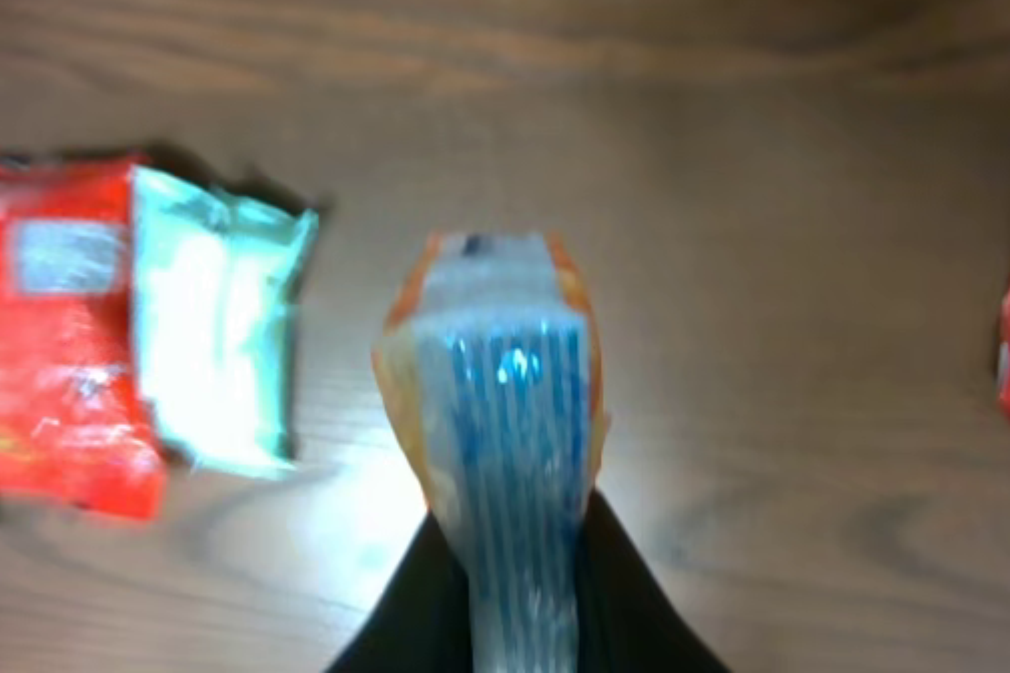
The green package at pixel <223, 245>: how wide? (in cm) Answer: ~6.6 cm.
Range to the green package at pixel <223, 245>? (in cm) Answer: ~27.1 cm.
